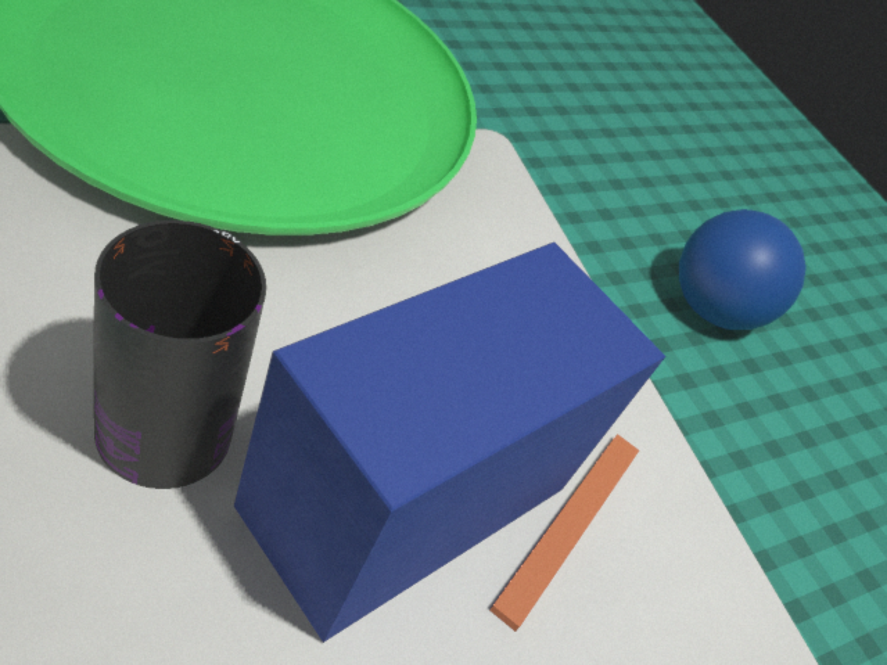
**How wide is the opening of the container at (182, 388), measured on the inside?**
2.0in

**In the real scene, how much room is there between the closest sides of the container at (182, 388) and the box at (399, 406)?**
0.6in

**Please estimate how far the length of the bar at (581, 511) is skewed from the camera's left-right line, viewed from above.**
55°

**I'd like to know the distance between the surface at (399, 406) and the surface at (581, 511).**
5.7in

